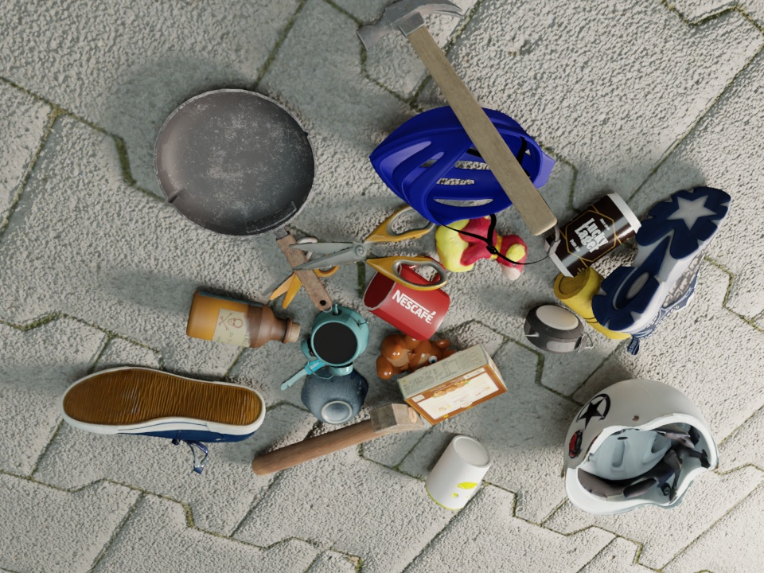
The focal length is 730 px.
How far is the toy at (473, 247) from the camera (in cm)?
105.8
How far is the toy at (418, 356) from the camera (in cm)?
114.9
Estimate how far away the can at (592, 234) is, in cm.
106.8
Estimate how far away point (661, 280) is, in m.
1.04
